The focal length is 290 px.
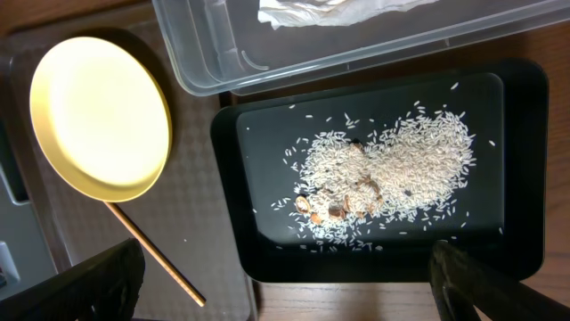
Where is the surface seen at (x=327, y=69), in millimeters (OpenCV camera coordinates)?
(42, -85, 272)

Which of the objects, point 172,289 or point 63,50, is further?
point 172,289

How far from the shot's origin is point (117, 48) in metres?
0.302

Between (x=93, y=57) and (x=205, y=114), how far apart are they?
14.4cm

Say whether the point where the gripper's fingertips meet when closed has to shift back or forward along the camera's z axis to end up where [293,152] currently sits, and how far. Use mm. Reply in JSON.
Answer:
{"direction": "forward", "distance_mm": 206}

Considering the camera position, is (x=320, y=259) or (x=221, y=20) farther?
(x=320, y=259)

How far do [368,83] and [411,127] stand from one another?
57mm

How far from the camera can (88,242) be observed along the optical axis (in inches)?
15.73

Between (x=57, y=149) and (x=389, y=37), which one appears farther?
(x=57, y=149)

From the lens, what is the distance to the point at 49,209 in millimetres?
398

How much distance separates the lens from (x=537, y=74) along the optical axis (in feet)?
0.680

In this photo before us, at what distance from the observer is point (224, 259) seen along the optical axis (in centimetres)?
35.5

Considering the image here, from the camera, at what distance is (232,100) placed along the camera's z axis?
11.88 inches

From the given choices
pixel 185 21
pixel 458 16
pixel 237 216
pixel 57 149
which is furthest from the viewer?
pixel 57 149

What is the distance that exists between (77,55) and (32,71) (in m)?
0.084

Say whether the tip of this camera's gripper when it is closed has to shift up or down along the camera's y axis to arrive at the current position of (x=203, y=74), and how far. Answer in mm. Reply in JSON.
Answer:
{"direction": "up", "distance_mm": 97}

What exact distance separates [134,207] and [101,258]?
1.047 feet

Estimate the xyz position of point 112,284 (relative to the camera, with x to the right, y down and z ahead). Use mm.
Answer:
(-47, 35, 79)

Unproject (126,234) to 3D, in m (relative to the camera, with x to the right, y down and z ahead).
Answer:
(-0.207, 0.100, 0.381)

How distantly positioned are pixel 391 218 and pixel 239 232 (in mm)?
161

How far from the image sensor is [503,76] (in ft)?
0.786

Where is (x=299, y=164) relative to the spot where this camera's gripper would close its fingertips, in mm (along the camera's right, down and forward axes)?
(18, -29, 208)

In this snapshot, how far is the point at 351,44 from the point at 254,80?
11.9 cm

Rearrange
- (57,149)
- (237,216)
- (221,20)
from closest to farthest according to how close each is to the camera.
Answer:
(221,20) → (237,216) → (57,149)

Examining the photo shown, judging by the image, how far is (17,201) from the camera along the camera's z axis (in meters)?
0.377

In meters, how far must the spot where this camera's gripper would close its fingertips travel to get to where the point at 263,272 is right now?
0.240

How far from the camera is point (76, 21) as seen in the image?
31.9cm
